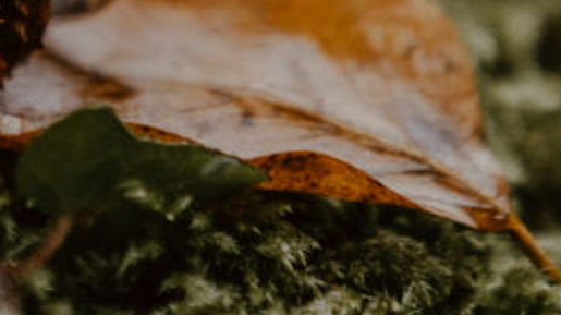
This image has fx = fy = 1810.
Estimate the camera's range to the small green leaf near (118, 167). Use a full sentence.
The estimated depth of the small green leaf near (118, 167) from the camera is 11.0cm.
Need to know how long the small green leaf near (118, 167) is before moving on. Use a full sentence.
Physically, the small green leaf near (118, 167) is about 1.5cm in length.
